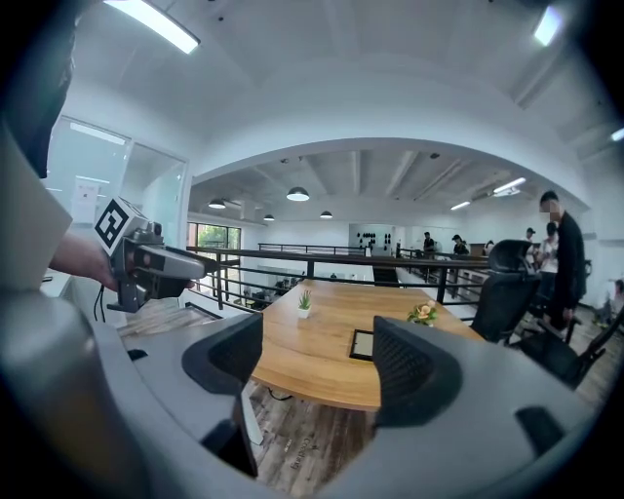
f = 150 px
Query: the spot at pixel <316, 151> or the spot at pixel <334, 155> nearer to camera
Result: spot at pixel <316, 151>
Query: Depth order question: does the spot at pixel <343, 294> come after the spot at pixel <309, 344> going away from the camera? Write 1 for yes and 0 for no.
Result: 1
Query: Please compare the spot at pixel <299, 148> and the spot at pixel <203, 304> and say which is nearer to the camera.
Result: spot at pixel <299, 148>
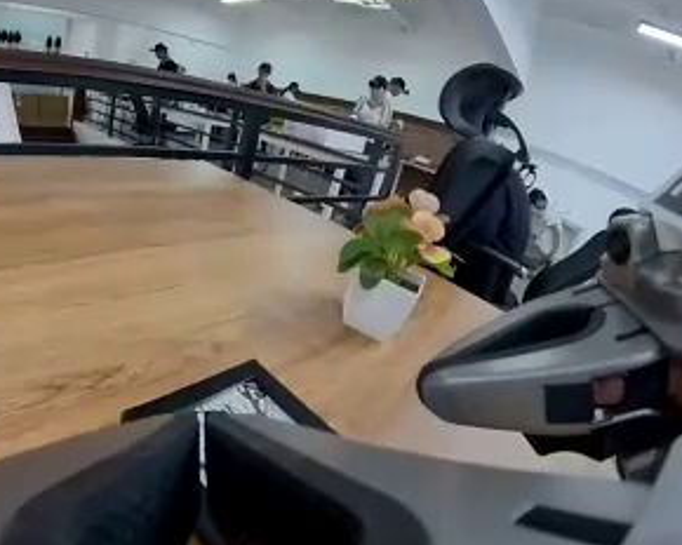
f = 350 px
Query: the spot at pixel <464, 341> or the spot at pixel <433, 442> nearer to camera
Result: spot at pixel <464, 341>
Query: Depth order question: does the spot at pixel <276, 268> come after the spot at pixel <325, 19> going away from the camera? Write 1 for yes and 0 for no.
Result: 0
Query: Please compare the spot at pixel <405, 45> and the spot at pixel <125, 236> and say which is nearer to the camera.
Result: spot at pixel <125, 236>
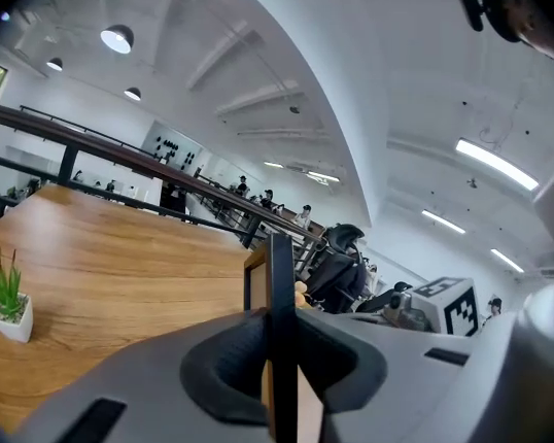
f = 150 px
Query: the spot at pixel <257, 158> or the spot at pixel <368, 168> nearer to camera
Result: spot at pixel <368, 168>
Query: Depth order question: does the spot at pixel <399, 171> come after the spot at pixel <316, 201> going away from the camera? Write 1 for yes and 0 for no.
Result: 0
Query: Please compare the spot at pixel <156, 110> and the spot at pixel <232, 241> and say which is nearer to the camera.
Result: spot at pixel <232, 241>
